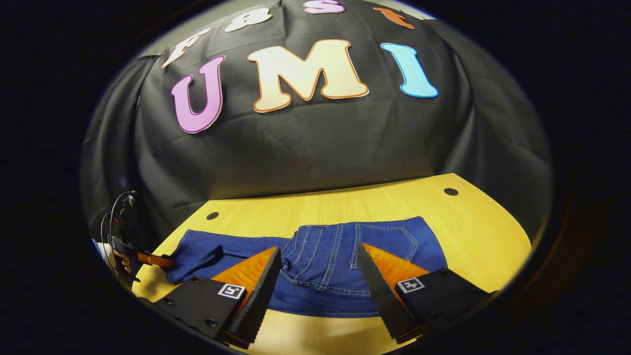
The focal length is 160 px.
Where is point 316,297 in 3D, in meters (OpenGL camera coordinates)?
(0.000, -0.198, -0.175)

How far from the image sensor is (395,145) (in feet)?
1.545

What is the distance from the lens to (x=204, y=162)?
1.626 ft

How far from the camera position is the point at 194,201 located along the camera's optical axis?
1.947 ft

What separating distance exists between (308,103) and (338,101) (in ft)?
0.296

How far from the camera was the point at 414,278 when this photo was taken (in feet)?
0.217

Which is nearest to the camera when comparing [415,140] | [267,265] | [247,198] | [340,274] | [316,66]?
[267,265]

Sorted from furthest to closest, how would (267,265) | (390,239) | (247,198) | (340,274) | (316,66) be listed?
(247,198) > (316,66) > (390,239) > (340,274) > (267,265)

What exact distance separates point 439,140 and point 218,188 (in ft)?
2.985

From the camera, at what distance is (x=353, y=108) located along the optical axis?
421 mm

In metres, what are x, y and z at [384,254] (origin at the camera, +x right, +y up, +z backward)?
(0.060, -0.074, -0.116)

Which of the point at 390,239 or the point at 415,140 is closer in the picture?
the point at 390,239

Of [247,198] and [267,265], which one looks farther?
[247,198]

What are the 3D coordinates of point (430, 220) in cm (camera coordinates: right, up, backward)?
(28.8, -11.2, -30.8)

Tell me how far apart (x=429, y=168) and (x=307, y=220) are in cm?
51.3

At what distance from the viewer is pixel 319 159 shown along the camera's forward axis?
498 millimetres

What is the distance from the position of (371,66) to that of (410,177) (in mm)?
478

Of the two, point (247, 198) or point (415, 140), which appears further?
point (247, 198)

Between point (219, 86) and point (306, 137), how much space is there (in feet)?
1.253

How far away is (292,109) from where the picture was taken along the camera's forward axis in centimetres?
42.3

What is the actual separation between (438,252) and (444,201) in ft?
0.832

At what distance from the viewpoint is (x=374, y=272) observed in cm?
9.4

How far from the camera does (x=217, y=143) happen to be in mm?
462
